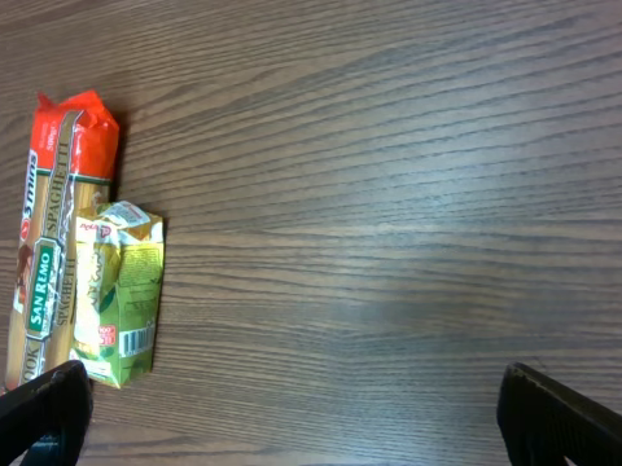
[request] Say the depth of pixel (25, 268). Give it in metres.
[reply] 0.322 metres
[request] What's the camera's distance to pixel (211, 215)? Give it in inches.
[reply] 12.8 inches
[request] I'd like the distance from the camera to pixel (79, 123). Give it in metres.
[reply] 0.307 metres
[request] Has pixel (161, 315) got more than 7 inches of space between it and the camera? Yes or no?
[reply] yes
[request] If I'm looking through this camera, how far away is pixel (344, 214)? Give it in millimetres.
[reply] 296 millimetres
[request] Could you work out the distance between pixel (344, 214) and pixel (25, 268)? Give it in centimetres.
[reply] 25.4 centimetres
